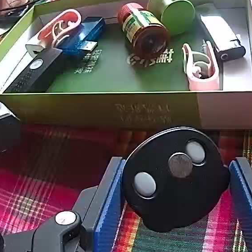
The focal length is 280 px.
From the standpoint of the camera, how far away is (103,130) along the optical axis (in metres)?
0.19

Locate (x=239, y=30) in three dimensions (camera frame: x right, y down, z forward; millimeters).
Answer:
(96, -82, 212)

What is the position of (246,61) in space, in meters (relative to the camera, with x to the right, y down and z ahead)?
(0.091, -0.048, 0.189)

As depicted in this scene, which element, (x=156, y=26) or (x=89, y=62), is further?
(x=89, y=62)

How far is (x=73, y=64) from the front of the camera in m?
0.25

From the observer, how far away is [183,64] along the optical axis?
0.21 m

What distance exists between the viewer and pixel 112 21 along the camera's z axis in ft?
0.91

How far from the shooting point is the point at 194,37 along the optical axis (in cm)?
22.5

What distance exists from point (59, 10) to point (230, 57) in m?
0.20

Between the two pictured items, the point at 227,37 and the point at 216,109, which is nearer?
the point at 216,109

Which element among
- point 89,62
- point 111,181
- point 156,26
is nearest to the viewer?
point 111,181

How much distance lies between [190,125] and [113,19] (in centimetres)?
16.4

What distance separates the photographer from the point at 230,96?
5.40 inches

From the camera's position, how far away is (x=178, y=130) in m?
0.12

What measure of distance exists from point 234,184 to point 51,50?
19.7 centimetres

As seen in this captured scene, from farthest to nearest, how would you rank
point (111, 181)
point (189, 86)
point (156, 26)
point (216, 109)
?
1. point (156, 26)
2. point (189, 86)
3. point (216, 109)
4. point (111, 181)

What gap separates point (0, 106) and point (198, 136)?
0.12 metres

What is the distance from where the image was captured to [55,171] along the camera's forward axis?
18.6 cm

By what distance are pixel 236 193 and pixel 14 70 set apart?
0.846 feet

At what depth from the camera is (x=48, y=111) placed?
19.4cm

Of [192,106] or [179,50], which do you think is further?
[179,50]

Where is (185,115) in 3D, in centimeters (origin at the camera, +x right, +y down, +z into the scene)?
(3.5, -0.6, 15.9)

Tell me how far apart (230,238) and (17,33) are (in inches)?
11.00
